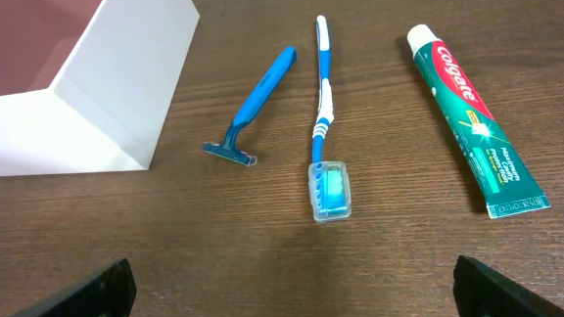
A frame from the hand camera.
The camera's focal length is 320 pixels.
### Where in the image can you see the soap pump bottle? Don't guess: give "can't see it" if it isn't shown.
can't see it

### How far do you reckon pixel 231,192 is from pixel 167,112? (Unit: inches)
4 inches

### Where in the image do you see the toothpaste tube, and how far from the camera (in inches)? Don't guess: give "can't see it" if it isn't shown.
474,117, 7 inches

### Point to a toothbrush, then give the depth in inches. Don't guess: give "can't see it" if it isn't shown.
324,122, 9 inches

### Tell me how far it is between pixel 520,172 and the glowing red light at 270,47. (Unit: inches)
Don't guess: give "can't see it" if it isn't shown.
can't see it

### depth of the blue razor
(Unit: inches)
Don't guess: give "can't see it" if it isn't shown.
9 inches

